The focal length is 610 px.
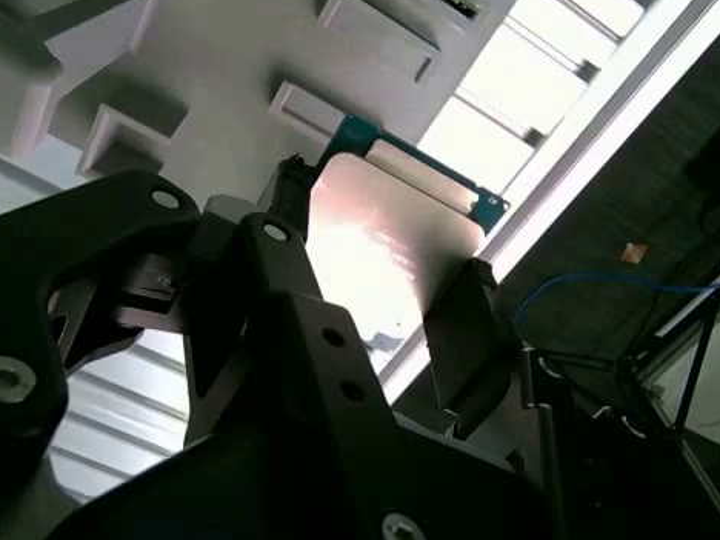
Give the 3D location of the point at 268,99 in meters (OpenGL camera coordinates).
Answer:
(-0.045, 0.083, -0.297)

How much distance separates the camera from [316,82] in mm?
294

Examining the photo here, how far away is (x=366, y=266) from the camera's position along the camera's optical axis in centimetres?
15.2

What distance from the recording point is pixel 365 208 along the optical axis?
14.6 centimetres

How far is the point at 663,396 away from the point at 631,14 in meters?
1.198

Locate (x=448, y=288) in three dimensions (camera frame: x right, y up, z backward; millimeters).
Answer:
(23, -5, -158)

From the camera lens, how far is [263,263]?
0.100 m

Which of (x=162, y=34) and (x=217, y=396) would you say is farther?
(x=162, y=34)

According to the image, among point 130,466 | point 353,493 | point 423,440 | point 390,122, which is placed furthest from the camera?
point 130,466

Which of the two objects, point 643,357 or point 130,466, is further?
point 643,357

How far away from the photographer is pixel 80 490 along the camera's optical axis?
0.444m

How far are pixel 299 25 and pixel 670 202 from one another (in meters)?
1.124

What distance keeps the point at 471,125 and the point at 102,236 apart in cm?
25.4

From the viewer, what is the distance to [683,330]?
1214 millimetres

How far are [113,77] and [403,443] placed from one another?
0.272m

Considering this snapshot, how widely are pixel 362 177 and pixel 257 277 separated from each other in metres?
0.053

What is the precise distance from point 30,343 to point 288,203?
7.1 centimetres

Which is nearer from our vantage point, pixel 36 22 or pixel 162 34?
pixel 36 22

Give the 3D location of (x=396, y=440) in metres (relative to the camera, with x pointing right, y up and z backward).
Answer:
(0.004, -0.021, -0.075)

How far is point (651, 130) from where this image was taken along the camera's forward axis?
1138mm

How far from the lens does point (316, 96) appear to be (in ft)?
0.966

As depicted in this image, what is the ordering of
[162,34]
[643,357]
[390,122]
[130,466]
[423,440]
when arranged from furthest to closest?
[643,357] > [130,466] > [390,122] > [162,34] > [423,440]

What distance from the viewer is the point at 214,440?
73mm
